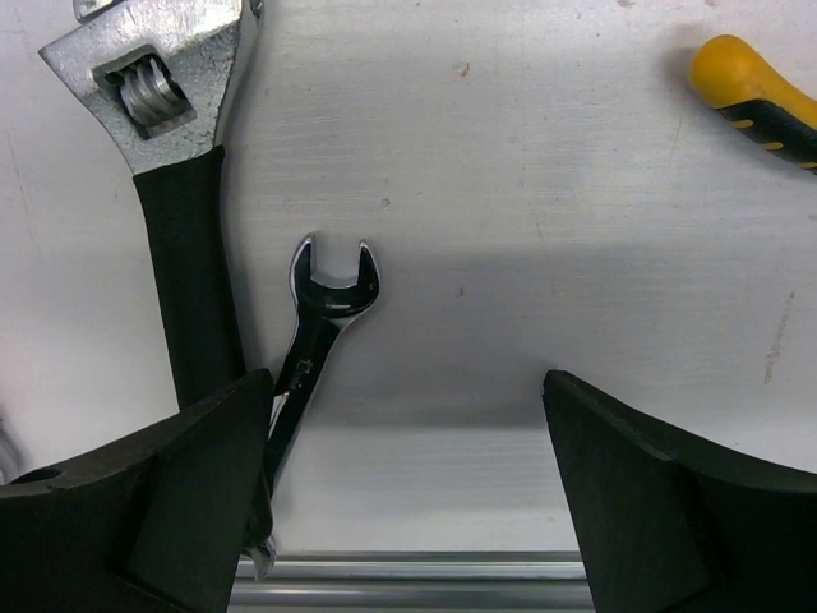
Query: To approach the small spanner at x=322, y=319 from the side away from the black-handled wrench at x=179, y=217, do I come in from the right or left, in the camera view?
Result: right
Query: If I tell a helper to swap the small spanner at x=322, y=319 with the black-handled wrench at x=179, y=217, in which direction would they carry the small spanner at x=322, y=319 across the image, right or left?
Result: left
